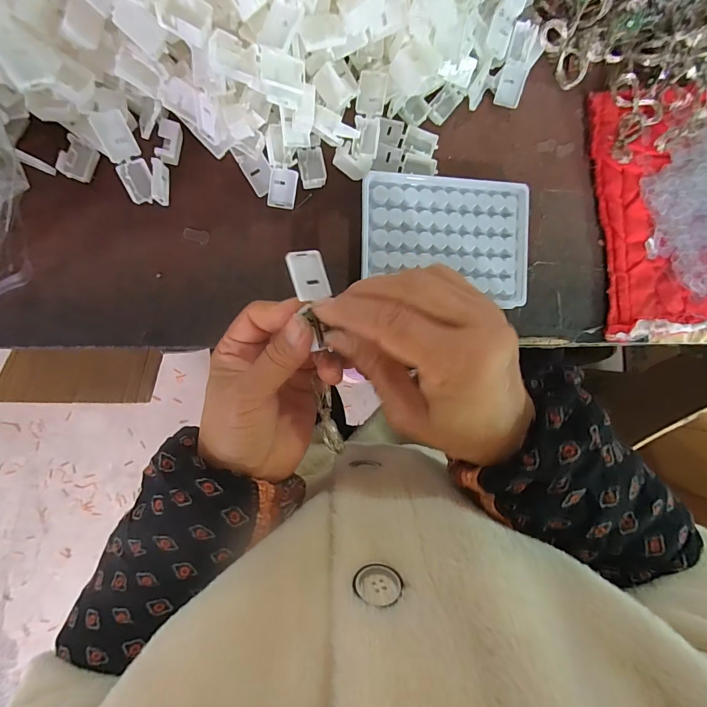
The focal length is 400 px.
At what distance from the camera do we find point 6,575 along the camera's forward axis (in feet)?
3.065

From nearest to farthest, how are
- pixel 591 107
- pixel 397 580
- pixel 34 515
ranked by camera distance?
pixel 397 580 → pixel 591 107 → pixel 34 515

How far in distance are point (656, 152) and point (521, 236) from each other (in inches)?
6.19

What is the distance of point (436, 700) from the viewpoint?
151 mm

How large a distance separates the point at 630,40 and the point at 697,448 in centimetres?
83.9

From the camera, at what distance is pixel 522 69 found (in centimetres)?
31.5

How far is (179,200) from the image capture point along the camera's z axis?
29.0cm

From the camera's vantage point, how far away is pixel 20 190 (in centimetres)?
26.0

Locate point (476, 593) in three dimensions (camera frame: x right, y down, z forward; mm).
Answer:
(56, 110, 182)

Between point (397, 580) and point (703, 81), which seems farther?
point (703, 81)

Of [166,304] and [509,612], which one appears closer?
[509,612]

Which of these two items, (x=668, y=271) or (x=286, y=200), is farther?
(x=668, y=271)

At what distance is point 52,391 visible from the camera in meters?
0.717

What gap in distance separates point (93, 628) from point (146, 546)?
69 mm

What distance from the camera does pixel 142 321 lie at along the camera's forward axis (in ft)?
0.934

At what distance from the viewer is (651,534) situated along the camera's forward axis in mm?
241

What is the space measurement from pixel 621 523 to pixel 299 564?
0.610 feet

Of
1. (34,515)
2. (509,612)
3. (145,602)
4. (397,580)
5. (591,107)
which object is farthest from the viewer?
(34,515)

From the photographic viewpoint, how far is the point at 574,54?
326 millimetres

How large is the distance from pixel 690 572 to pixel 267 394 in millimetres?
282

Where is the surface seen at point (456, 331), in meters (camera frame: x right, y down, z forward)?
(0.046, -0.010, 0.177)

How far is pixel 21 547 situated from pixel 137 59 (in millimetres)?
1151

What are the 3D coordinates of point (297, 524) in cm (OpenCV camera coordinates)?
(-3.4, 10.4, 24.0)
